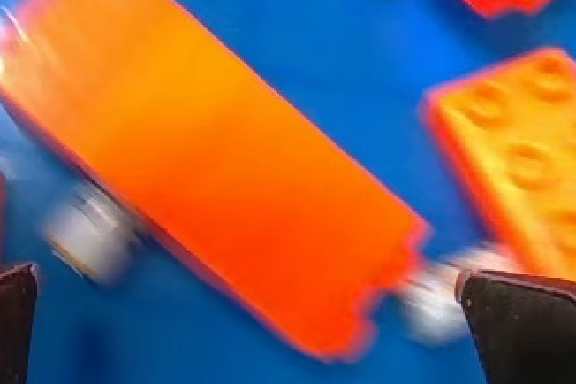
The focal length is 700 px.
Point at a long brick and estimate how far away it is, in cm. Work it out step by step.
Location: (211, 190)
Edge pixels: (149, 226), (272, 87)
Span in the image = sqrt((272 - 149)^2 + (226 - 87)^2) = 186 px
Physical span ≈ 3.2 cm
Depth = focal length * physical span / span in the image = 700 * 3.2 / 186 = 12.0 cm
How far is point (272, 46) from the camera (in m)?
0.132
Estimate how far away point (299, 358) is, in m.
0.129
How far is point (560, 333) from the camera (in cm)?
8.1
